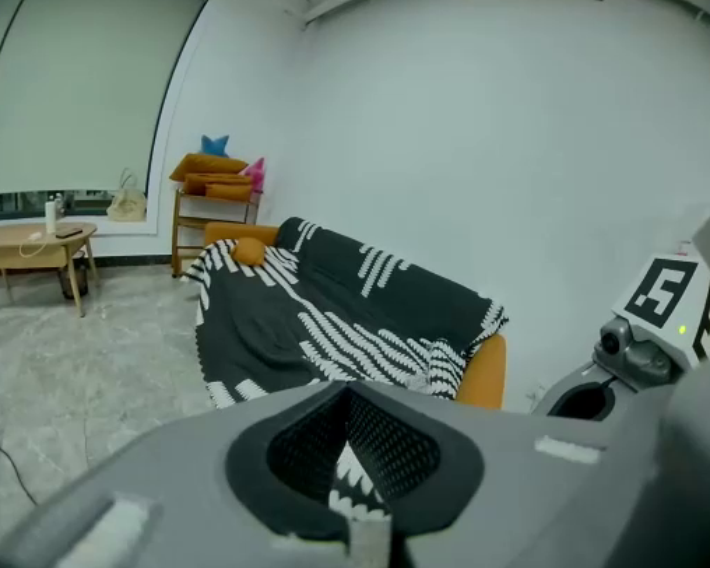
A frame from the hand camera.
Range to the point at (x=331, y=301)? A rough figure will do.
100 centimeters.
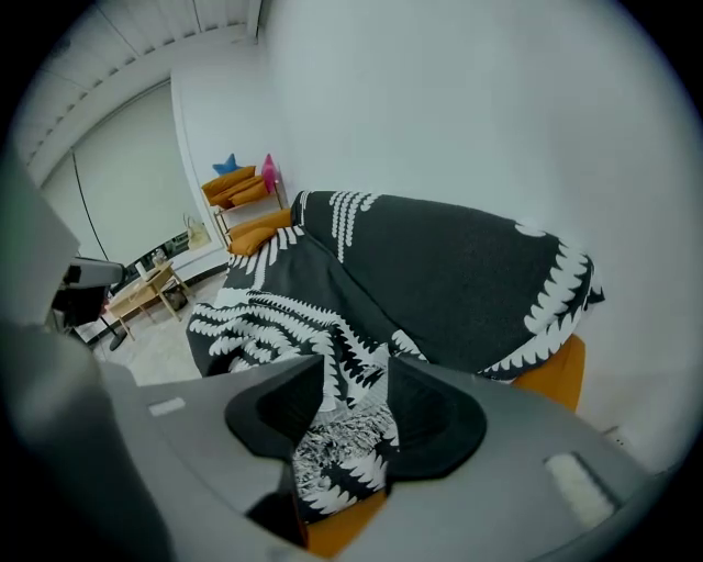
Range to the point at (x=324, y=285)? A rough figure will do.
57 centimeters.
